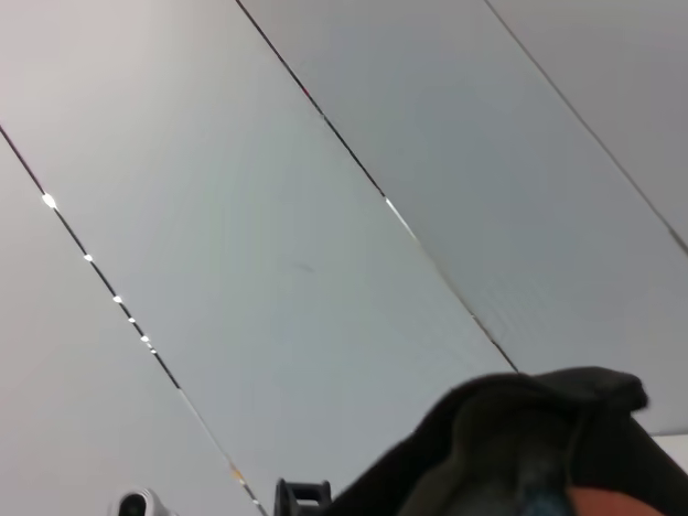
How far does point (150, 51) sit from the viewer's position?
40.96 inches

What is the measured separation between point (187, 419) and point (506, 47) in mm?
607

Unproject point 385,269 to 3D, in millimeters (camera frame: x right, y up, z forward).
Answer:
(63, -18, 1021)

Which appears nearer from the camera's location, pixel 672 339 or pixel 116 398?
pixel 672 339

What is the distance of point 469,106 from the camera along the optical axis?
80.2 cm

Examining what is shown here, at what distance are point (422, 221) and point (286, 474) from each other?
1.348 ft

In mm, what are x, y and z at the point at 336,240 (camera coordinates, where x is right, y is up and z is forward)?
(-11, 26, 1018)

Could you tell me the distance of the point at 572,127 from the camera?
2.277 feet

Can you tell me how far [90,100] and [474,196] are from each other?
57.7 cm

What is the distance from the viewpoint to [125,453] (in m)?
0.86

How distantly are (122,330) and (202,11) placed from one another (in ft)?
1.73

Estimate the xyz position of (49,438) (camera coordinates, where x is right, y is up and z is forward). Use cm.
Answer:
(-36.9, -22.6, 84.8)

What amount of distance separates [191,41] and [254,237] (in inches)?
13.27

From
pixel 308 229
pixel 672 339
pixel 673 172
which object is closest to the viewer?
pixel 673 172

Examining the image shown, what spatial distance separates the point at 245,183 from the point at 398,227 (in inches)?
9.70

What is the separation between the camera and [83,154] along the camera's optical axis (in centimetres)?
96.7

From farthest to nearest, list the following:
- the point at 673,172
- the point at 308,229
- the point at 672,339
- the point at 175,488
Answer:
the point at 308,229
the point at 175,488
the point at 672,339
the point at 673,172

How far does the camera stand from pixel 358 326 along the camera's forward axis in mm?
985

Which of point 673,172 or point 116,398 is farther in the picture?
point 116,398

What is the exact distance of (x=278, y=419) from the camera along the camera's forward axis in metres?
0.92

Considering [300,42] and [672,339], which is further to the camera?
[300,42]

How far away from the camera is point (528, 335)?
93.9cm

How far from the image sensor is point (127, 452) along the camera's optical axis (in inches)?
34.01
